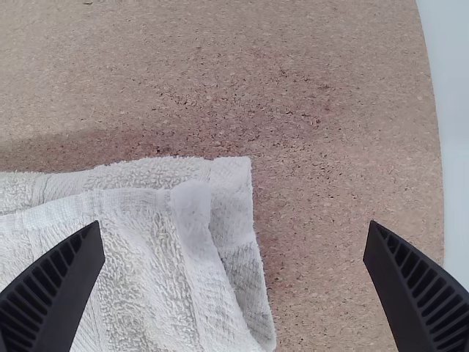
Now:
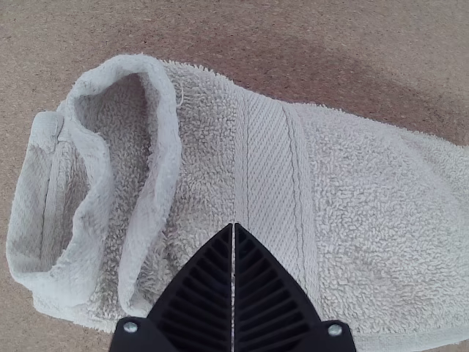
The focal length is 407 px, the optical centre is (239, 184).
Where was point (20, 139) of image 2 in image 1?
out of view
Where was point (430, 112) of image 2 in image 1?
[164, 97]
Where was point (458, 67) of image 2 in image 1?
[219, 29]
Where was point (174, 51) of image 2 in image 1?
out of view
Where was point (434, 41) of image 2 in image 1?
[181, 12]
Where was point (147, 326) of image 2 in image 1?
on the gripper
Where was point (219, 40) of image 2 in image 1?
out of view
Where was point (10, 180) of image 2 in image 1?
out of view
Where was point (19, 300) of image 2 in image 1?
out of view
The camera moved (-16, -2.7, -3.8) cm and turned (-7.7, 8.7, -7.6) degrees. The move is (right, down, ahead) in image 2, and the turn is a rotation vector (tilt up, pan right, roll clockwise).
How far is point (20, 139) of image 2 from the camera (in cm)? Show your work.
Same point in image 1: out of view, so can't triangulate
Depth ≈ 16.9 cm
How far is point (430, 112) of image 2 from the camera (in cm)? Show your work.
Same point in image 1: (164, 97)
Lens distortion: too large to triangulate
Depth ≈ 20.0 cm
